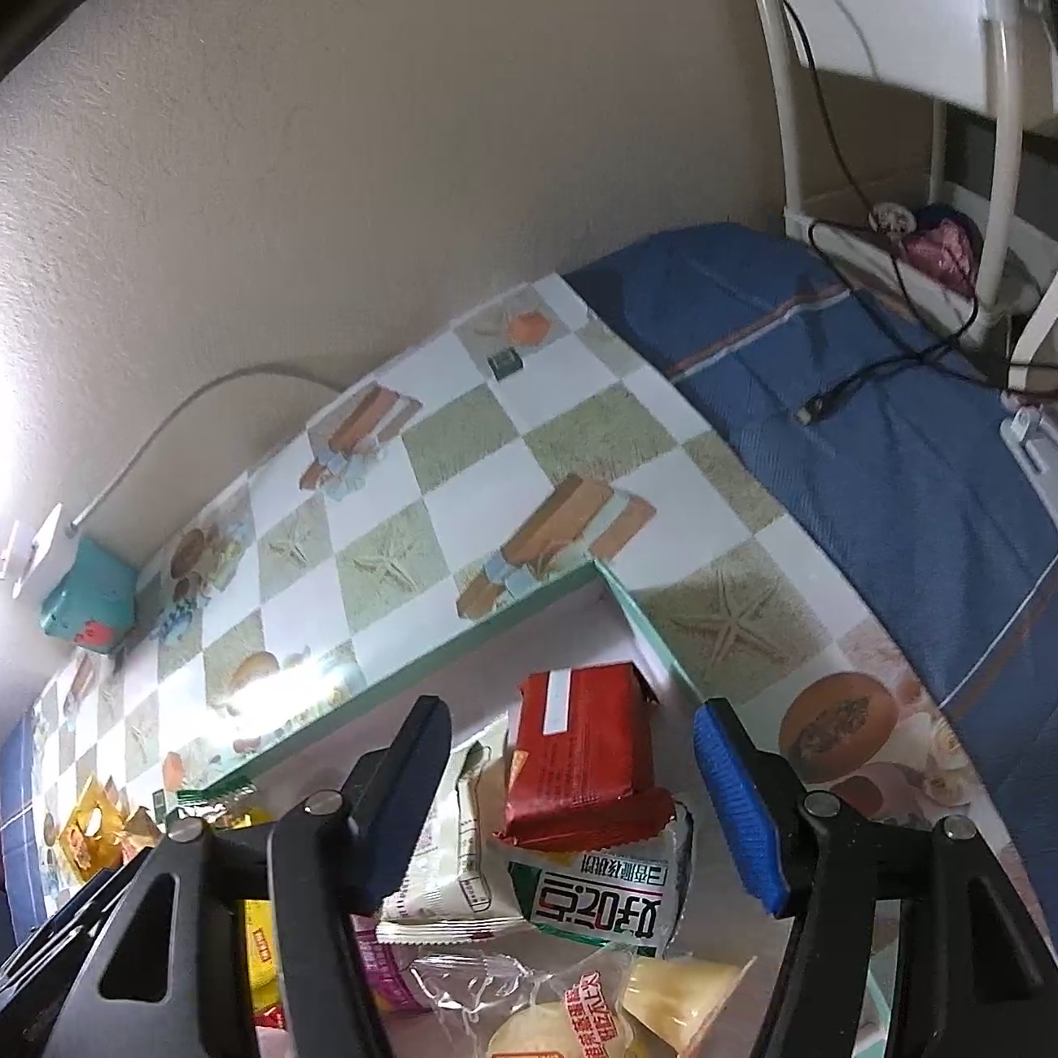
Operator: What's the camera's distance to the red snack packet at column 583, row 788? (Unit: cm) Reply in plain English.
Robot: 13.4 cm or so.
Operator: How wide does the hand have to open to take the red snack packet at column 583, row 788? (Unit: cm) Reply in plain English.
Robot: I'd estimate 4.4 cm.
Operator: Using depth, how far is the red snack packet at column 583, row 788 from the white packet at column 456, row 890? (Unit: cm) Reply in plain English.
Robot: Estimated: 5.5 cm.
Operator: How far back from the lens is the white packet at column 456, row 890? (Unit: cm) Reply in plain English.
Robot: The white packet at column 456, row 890 sits about 13.3 cm away.
